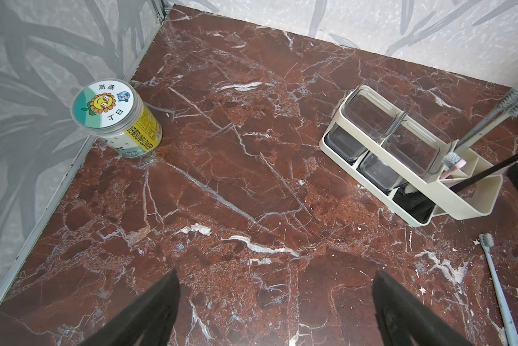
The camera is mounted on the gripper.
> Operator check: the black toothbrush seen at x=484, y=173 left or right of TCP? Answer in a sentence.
The side of the gripper that the black toothbrush seen at x=484, y=173 is on is the right.
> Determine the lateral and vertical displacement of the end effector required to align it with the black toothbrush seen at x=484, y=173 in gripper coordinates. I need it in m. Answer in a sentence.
To line the gripper up with the black toothbrush seen at x=484, y=173 in its own frame, it should move 0.275 meters right and 0.028 meters down.
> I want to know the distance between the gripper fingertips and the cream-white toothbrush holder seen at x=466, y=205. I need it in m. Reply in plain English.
Straight-line range from the fingertips to the cream-white toothbrush holder seen at x=466, y=205: 0.284 meters.
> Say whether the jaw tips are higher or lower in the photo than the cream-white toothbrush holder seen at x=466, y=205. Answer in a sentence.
In the photo, the jaw tips appear lower than the cream-white toothbrush holder seen at x=466, y=205.
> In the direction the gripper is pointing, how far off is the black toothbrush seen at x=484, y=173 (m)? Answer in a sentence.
Counting only the direction the gripper points, the black toothbrush seen at x=484, y=173 is ahead of the jaw tips by 0.162 meters.
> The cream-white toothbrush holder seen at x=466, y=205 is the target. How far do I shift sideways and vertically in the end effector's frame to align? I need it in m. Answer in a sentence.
The in-plane displacement from the gripper axis to the cream-white toothbrush holder seen at x=466, y=205 amounts to 0.242 meters right and 0.057 meters down.
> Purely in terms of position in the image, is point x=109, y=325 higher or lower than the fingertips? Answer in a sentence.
Point x=109, y=325 is lower in the image.
